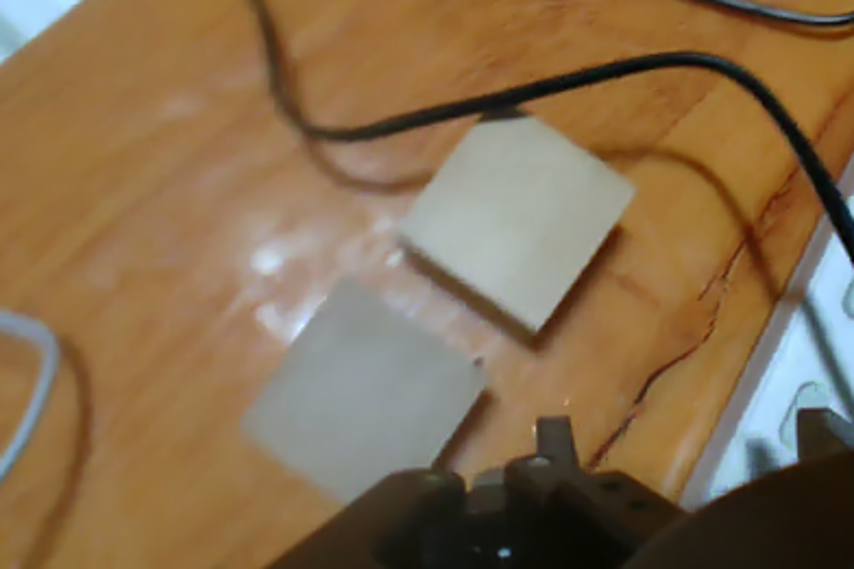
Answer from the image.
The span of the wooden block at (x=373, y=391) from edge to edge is 47 millimeters.
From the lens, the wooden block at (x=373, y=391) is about 255 millimeters away.
